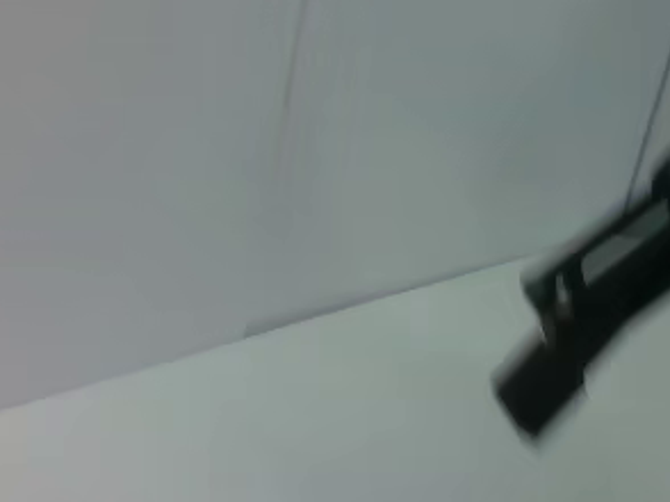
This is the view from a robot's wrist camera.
* **farther of point (149,363) and point (42,195):** point (149,363)
* **the pale wall at (121,42) distance from point (595,190):** 0.463m
* **camera depth of the pale wall at (121,42):** 0.517m
* **depth of point (35,281):** 0.527m
* **depth to point (468,389):** 0.650m
* **depth of point (595,190):** 0.906m
